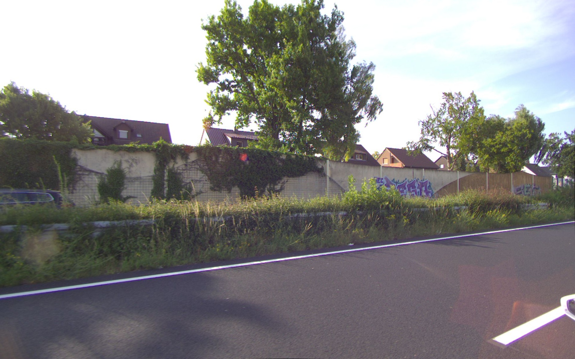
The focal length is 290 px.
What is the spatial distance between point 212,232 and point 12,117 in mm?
17077

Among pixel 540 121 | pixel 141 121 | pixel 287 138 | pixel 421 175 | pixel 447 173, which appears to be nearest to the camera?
pixel 287 138

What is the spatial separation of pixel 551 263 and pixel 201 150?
1677 cm

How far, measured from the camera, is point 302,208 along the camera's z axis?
25.5 feet

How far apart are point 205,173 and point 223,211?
1257cm

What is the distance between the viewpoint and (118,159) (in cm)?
1630

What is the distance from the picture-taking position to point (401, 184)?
1109 inches

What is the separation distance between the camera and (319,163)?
76.2 feet

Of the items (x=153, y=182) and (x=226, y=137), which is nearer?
(x=153, y=182)

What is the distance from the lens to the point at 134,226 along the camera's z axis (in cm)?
577

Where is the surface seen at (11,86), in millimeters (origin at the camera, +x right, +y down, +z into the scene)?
(-16255, -5387, 17235)

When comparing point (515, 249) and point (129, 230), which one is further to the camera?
point (515, 249)

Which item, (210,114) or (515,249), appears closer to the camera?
(515,249)

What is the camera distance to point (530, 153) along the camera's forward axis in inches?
1947

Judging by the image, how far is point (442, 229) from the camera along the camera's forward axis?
9.70 meters

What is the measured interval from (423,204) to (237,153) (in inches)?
502

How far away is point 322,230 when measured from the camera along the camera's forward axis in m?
7.86

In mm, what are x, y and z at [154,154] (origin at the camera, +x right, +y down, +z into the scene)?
(-7863, -1526, 17106)

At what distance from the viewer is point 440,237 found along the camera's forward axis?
820cm

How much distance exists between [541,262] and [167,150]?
17001 mm

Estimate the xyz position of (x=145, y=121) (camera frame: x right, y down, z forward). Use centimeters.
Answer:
(-1957, -788, 4008)

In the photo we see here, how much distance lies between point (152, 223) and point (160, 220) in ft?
0.49

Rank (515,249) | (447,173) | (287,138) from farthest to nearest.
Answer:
1. (447,173)
2. (287,138)
3. (515,249)
